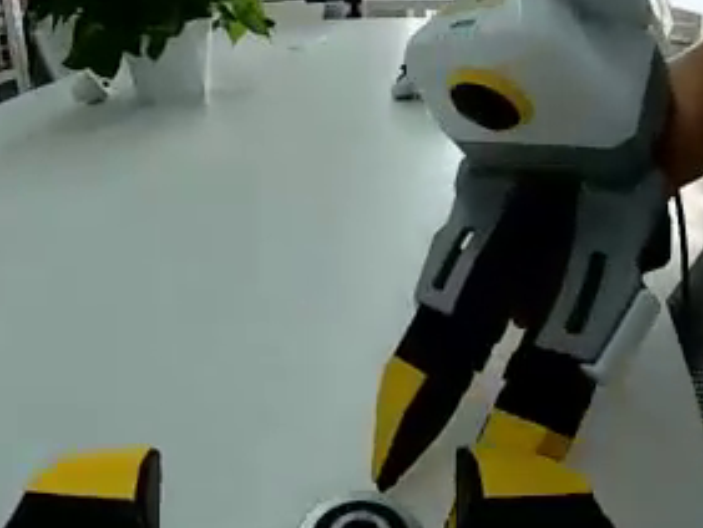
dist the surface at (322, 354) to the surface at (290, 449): 6.3 centimeters
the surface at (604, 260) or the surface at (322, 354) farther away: the surface at (322, 354)
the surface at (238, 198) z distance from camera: 43.8 centimeters
